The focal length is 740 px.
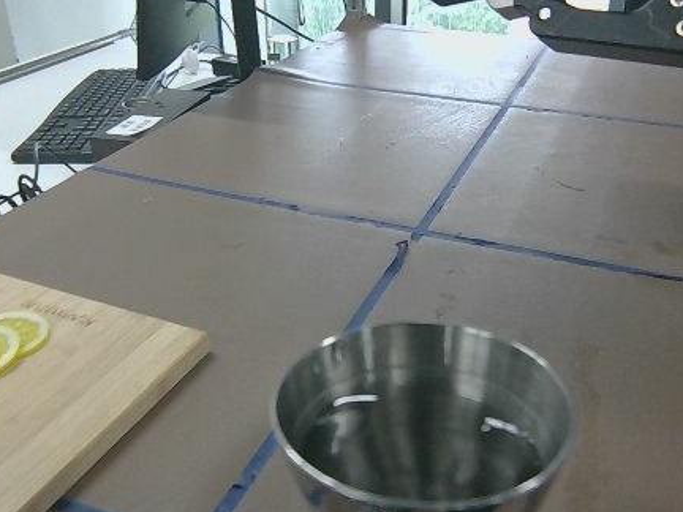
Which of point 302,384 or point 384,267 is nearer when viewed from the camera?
point 302,384

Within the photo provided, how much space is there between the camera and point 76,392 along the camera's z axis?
48.6cm

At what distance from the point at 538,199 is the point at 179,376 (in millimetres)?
427

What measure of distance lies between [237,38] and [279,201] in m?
0.57

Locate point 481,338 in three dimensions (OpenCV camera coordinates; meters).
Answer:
(0.044, 0.026, 0.232)

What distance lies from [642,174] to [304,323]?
0.46m

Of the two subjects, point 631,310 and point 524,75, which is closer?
point 631,310

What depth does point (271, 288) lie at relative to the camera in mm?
623

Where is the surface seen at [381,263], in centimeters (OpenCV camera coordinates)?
(3.6, 0.6, 65.6)

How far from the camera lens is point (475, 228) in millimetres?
710

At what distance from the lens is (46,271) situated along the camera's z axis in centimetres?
65.1

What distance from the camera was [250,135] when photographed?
0.93m

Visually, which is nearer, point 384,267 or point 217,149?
point 384,267

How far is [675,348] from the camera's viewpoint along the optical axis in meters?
0.54

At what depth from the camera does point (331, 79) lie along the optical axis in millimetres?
1129

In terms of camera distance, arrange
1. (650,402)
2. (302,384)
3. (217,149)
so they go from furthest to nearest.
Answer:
1. (217,149)
2. (650,402)
3. (302,384)

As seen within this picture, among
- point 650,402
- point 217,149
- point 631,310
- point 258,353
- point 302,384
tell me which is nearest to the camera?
point 302,384

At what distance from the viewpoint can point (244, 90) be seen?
1084mm

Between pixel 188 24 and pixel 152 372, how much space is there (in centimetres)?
81.2

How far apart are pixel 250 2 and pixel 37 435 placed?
931mm

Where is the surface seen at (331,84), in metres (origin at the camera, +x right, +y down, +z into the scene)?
(-0.016, -0.261, 1.113)

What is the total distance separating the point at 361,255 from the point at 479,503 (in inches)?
19.17

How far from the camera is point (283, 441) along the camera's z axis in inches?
8.03
